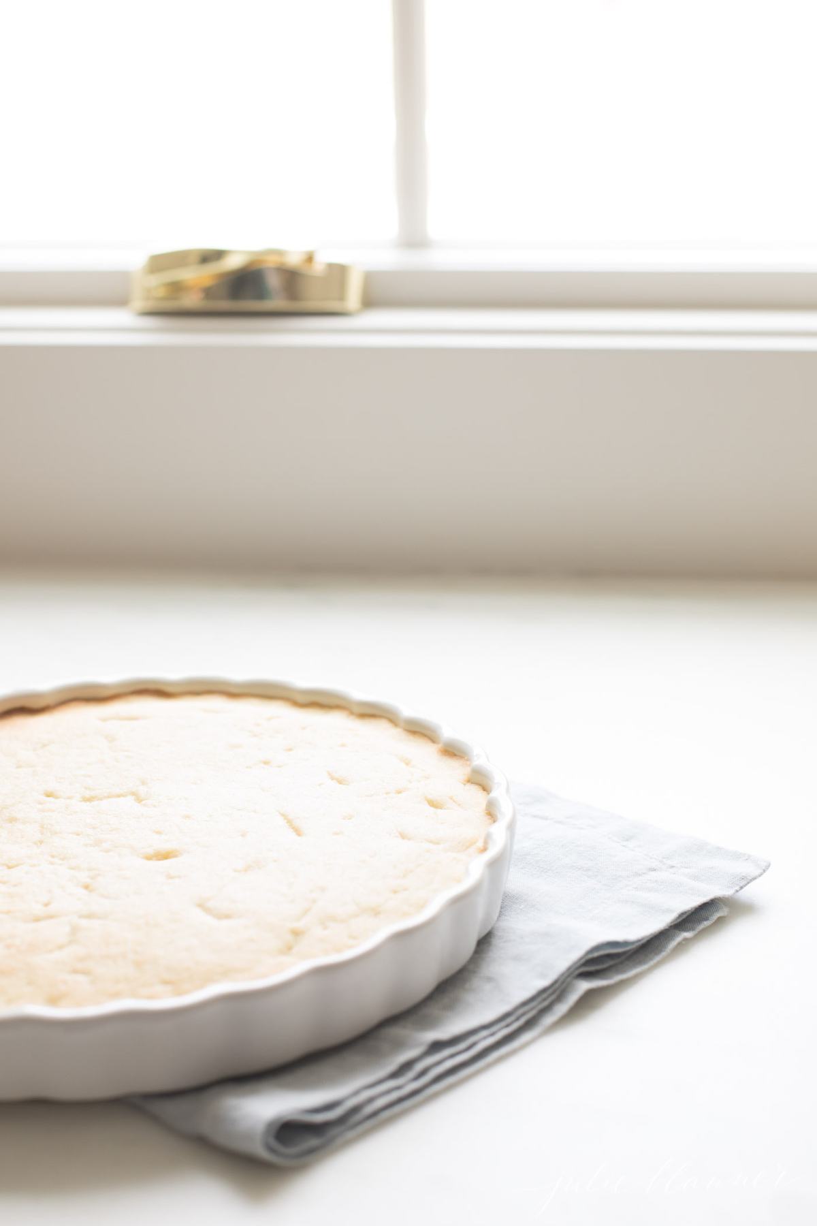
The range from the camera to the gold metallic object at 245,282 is 1292 millimeters.
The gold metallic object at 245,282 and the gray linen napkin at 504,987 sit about 621 millimeters from each other.
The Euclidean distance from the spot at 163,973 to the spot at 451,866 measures 124 millimeters.
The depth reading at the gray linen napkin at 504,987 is 796 millimeters.
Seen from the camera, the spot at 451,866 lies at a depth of 808 millimeters.
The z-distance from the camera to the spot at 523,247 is 1362 millimeters.
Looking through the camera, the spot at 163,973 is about 749 millimeters away.
